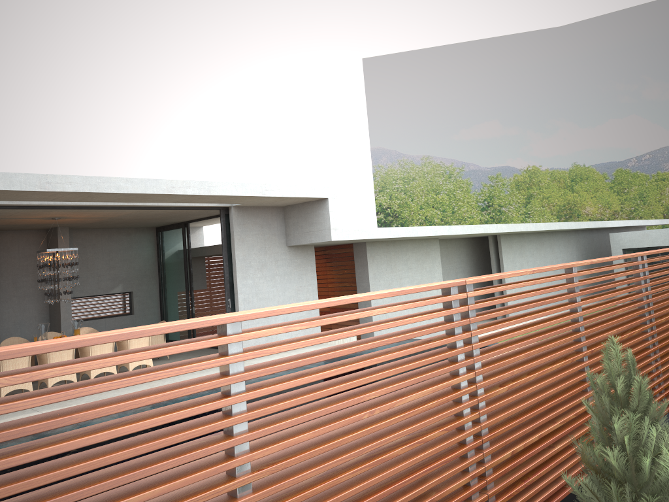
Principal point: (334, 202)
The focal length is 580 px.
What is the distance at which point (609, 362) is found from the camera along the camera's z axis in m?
3.55

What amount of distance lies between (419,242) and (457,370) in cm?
1325

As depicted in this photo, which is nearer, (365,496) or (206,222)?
(365,496)

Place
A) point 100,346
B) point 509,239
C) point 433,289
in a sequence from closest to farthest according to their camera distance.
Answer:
point 433,289, point 100,346, point 509,239

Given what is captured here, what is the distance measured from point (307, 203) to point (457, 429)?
9.31 m

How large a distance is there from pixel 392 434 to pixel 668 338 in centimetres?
509

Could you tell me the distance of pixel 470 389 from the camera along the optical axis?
12.2ft

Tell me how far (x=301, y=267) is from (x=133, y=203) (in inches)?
170

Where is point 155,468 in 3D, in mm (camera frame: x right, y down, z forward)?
(-682, 1013, 2195)

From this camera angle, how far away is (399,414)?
3.25m

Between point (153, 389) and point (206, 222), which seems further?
point (206, 222)

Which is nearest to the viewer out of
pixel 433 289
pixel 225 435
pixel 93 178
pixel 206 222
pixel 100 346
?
pixel 225 435

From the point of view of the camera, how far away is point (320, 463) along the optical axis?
2.81 meters

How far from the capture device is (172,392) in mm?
2286

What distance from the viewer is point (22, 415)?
8.75 metres

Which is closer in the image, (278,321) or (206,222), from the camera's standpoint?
(278,321)

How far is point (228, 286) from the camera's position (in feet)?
40.3

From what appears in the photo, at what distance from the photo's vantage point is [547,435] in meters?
4.50

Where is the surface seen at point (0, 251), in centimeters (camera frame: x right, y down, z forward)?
(-778, 114, 1347)

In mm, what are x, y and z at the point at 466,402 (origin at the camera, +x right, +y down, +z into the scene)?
(841, 1281, 3690)

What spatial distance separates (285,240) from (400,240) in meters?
4.20

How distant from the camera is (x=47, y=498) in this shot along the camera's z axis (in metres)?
1.95

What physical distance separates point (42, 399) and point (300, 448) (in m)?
1.28
